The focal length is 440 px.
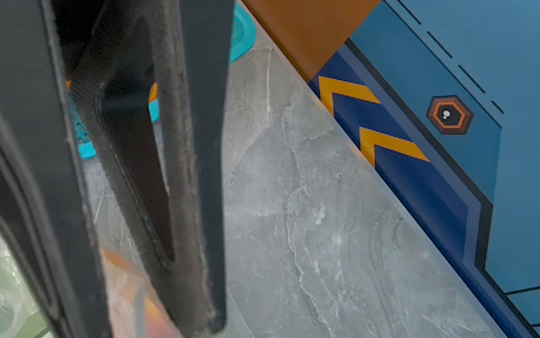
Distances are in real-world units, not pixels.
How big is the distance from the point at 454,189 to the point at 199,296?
0.551 metres

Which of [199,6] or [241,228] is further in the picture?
[241,228]

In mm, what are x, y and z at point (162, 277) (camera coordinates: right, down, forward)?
(-23, 22, 95)

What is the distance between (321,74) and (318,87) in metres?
0.022

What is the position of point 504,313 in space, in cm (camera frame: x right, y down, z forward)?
(25.7, 15.4, 63.0)

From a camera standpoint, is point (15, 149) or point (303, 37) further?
point (303, 37)

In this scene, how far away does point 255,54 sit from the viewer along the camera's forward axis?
625mm

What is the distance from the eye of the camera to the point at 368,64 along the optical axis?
591 mm

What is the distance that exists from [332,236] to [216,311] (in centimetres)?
48.4

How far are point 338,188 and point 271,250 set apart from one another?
124mm

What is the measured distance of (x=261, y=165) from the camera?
0.559 meters

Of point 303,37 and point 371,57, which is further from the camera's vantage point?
point 303,37

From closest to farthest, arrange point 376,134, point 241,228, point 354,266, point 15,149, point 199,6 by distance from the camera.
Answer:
1. point 15,149
2. point 199,6
3. point 241,228
4. point 354,266
5. point 376,134

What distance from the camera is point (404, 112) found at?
0.591 metres

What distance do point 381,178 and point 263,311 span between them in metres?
0.242

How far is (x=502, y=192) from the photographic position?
0.561m

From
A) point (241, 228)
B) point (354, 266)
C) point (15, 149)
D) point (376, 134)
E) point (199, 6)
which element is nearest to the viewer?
point (15, 149)

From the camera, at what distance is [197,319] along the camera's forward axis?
8.9 centimetres

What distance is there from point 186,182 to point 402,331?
521 mm

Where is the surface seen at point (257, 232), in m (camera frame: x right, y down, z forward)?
(-0.019, 0.066, 0.523)

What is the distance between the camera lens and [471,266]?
63.1 centimetres

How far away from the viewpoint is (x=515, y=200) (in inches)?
21.88

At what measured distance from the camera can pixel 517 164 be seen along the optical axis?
1.757 ft
